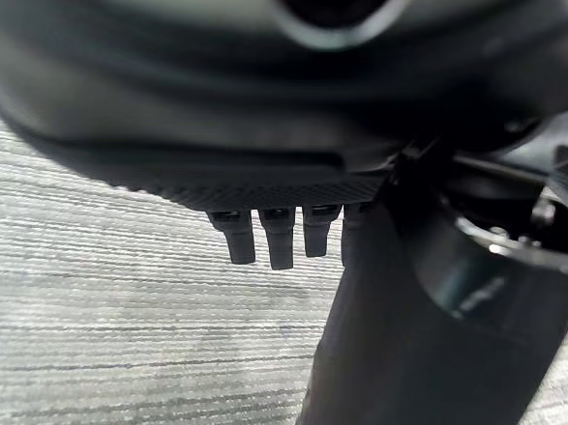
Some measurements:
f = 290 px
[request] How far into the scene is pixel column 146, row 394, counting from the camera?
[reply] 17.5 centimetres
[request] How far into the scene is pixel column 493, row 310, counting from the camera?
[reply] 5.2 centimetres
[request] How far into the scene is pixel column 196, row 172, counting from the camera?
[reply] 6.6 centimetres
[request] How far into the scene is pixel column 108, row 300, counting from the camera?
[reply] 19.3 centimetres
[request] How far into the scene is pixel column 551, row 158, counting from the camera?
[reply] 5.6 centimetres
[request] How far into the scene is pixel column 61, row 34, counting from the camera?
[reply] 4.4 centimetres
